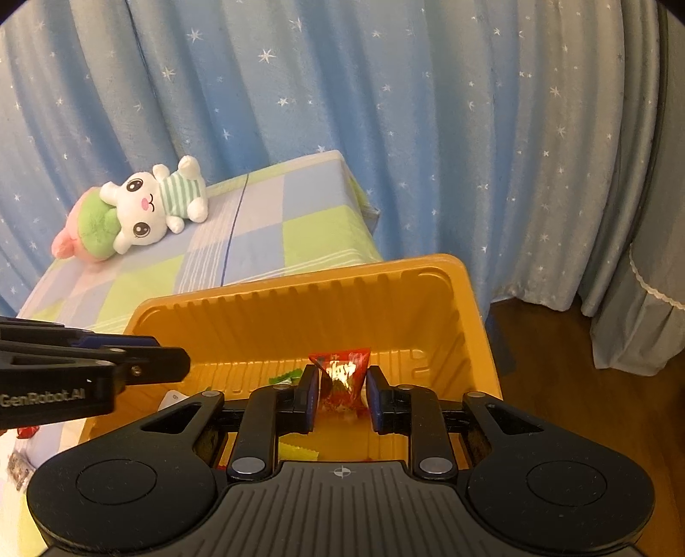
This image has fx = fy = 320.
> Distance of the spot at <152, 106> from the lens (centimeters)? Roughly is fine.
48 centimeters
> What's the depth of the spot at <232, 217> in this frame (centimeters)? Roughly is fine.
45 centimeters
> Which is closest to the camera between the spot at <544, 251> and the spot at <408, 282>?
the spot at <408, 282>
> Is the spot at <475, 418> in front of the spot at <210, 193>, as seen from the camera?
yep
> Let me know the depth of the spot at <405, 421>. (Unit: centimeters) Roughly is fine.
9 centimeters
